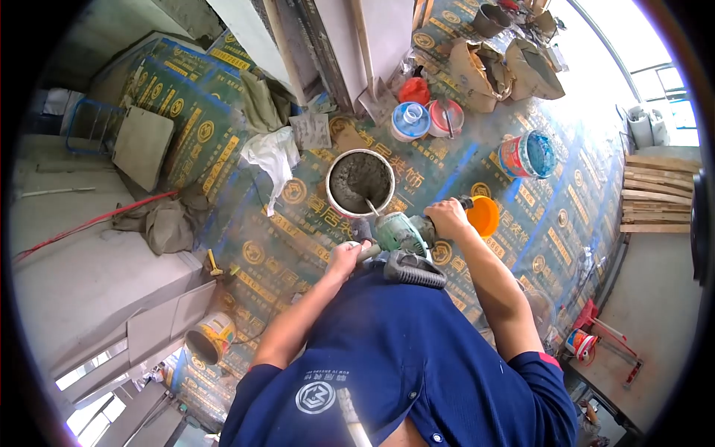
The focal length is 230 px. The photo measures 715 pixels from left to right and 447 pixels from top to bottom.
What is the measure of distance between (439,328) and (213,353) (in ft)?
4.809

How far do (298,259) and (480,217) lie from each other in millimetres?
1158

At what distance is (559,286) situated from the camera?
1.459 metres

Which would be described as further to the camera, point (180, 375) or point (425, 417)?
point (180, 375)

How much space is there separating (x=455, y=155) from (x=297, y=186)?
39.13 inches

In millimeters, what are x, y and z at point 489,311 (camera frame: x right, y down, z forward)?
(240, 154, 358)

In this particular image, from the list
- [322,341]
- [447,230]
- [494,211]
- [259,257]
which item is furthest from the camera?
[259,257]

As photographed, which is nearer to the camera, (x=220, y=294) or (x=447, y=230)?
(x=447, y=230)

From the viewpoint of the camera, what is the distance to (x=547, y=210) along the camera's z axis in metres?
1.370

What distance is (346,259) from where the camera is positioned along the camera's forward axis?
0.547m

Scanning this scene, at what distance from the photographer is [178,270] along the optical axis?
1105mm

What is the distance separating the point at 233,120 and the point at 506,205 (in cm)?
197.3

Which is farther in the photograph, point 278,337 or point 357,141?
point 357,141

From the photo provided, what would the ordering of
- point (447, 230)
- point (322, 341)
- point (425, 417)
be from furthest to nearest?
point (447, 230) → point (322, 341) → point (425, 417)

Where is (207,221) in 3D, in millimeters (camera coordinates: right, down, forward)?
(-1096, -50, 1372)

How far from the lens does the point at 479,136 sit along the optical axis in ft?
4.226

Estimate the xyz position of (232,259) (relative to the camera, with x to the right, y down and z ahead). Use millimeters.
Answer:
(-898, 217, 1419)

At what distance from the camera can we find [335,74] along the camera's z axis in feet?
2.837

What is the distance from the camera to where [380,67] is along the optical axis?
989mm

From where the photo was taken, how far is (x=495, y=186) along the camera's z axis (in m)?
1.366

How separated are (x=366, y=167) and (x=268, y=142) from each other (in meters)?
0.634

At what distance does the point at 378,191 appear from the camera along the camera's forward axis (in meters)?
1.082

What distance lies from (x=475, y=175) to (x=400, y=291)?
1260 millimetres
